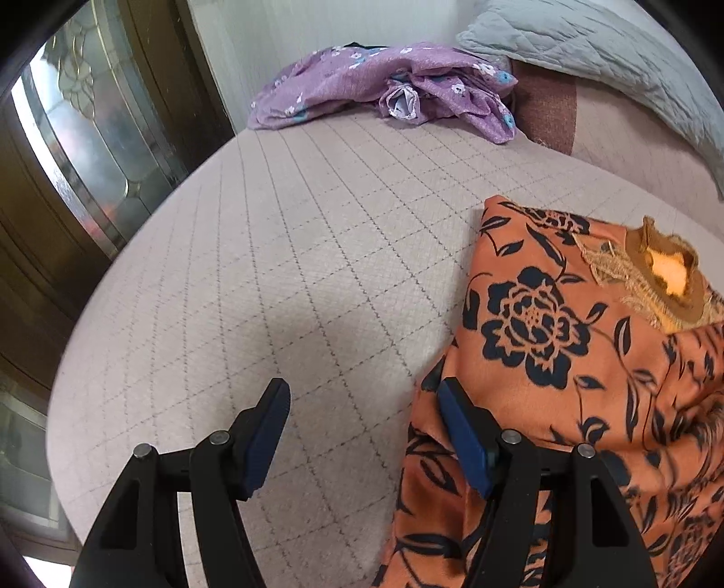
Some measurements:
### what is distance between the orange garment @ (588, 362) and the purple floral garment @ (389, 86)
A rough figure will do.
38 centimetres.

### what is distance between the quilted bed cover @ (294, 272) and the surface at (337, 523)
A rough figure will do.
16 centimetres.

### what is distance between the surface at (414, 124) and the surface at (416, 171)
A rough figure will do.
13 centimetres.

### what is distance between the surface at (176, 122) and the surface at (386, 534)
A rough figure will do.
94 centimetres.

### what is distance between the surface at (216, 135) and the surface at (471, 146)
A rough figure will do.
80 centimetres.

### Which is farther out, the orange garment @ (588, 362) or the quilted bed cover @ (294, 272)?
The quilted bed cover.

### What's the camera-distance offset of the purple floral garment @ (389, 86) beyond the surface at (386, 534)? A rough figure will do.
19 centimetres.

### Ranking the surface at (416, 171) and the surface at (216, 135) by distance from the camera, which comes out farther?
The surface at (216, 135).

